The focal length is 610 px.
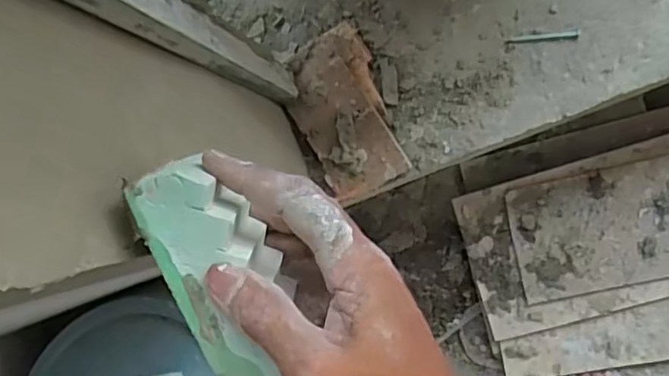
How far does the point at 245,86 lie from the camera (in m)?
0.546

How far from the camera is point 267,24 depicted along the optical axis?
690mm

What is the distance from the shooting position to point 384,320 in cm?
24.7

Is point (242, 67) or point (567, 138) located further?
point (567, 138)

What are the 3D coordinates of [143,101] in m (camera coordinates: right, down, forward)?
(-0.111, -0.051, 0.353)

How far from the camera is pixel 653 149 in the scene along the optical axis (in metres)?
0.812

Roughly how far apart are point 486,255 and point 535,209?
0.092 meters

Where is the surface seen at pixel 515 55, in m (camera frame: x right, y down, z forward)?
(0.191, -0.140, 0.641)

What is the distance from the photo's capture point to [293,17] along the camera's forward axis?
68.4 centimetres

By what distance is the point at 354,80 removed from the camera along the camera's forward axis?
0.656 meters

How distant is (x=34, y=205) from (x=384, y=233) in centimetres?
72.7

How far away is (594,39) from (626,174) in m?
0.263

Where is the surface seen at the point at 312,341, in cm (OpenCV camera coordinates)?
(-0.9, 6.1, 24.0)

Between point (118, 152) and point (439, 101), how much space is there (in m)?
0.418

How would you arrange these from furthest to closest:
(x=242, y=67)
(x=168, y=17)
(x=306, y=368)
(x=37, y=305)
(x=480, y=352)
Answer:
(x=480, y=352) → (x=37, y=305) → (x=242, y=67) → (x=168, y=17) → (x=306, y=368)

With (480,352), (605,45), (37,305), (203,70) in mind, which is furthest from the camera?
(480,352)

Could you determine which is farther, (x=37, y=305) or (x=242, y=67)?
(x=37, y=305)

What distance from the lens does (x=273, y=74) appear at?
0.596 metres

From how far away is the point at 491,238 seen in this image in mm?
852

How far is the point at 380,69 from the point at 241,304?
17.84 inches

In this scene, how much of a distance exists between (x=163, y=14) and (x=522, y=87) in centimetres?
40.5

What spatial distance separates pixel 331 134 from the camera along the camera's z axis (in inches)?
26.02

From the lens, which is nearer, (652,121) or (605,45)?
(605,45)
